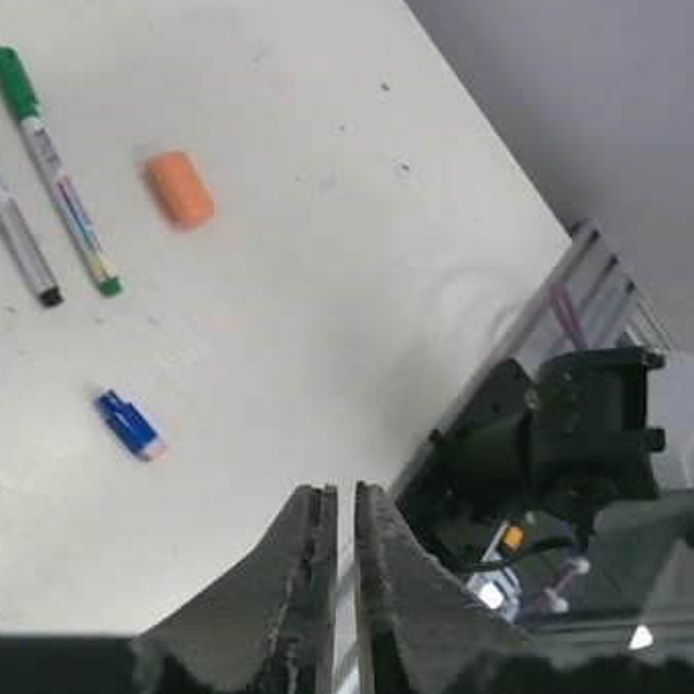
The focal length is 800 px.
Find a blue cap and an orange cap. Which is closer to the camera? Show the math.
Blue cap: at (125, 418), depth ~ 39.3 cm
Orange cap: at (174, 174), depth ~ 44.1 cm
Comparison: 39.3 < 44.1
Answer: blue cap
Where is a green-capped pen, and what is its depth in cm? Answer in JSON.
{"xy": [3, 60], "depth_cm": 40.5}
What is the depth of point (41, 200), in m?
0.407
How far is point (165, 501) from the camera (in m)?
0.404
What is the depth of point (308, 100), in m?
0.543
